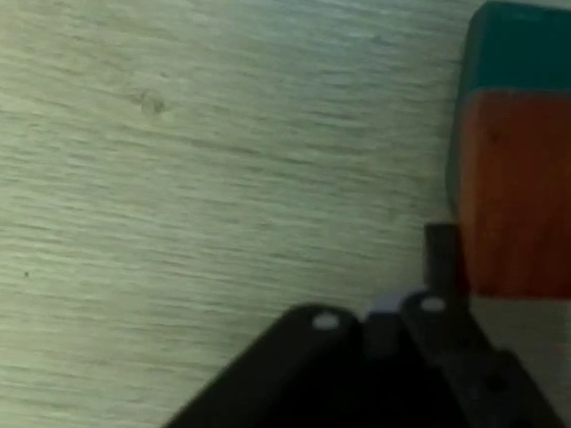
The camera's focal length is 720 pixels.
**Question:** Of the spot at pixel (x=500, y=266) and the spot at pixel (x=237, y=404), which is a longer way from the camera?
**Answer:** spot at pixel (x=500, y=266)

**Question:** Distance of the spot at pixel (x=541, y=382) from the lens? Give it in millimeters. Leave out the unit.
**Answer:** 223

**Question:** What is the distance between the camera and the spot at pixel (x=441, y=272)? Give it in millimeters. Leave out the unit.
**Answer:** 139

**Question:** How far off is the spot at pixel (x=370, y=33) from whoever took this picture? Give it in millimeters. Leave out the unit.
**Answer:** 216

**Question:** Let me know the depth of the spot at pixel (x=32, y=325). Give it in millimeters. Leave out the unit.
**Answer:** 249

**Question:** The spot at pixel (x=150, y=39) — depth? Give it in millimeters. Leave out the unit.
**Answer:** 228

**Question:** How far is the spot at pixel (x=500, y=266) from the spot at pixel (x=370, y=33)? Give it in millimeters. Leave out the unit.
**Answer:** 106

